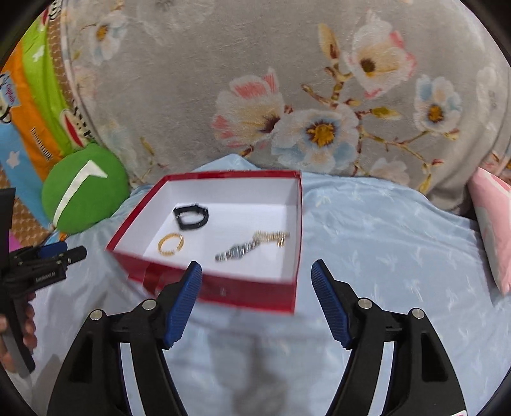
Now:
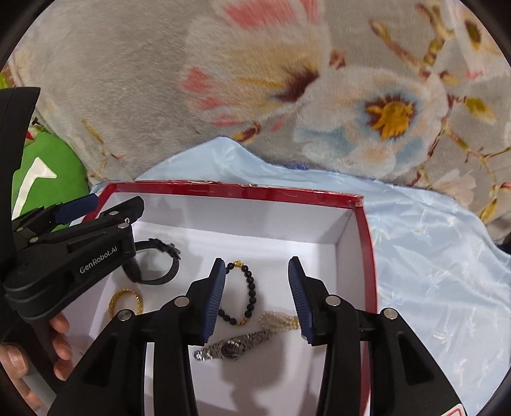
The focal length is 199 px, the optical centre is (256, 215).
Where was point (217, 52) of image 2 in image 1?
[231, 108]
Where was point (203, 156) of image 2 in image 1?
[222, 164]
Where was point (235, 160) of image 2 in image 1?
[240, 165]
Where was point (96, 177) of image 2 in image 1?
[138, 182]
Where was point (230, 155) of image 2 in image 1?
[237, 162]
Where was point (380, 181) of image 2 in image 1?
[329, 175]
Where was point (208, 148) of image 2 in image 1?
[225, 160]
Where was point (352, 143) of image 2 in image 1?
[303, 152]
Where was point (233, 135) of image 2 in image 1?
[239, 152]
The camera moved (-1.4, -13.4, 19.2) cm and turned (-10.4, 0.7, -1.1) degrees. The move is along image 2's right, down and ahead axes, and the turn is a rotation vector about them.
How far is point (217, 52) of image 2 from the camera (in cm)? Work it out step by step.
In image 1: (231, 108)
Lens distortion: too large to triangulate
Depth by eye ≈ 15.3 cm
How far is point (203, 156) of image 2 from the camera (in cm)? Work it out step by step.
In image 1: (222, 164)
Lens distortion: small
Corrected for the turn = (222, 164) rotated by (10.4, -0.7, 1.1) degrees = (219, 122)
Shift in y = 122 - 156 = -34 px
Pixels from centre = 122 - 215 = -93 px
Depth = (focal length · move down - pixels from centre · move ahead) / shift = (199 · (-13.4) - (-93) · 19.2) / (-34) = (-2666.6 - (-1785.6)) / (-34) = -881 / (-34) = 25.9 cm
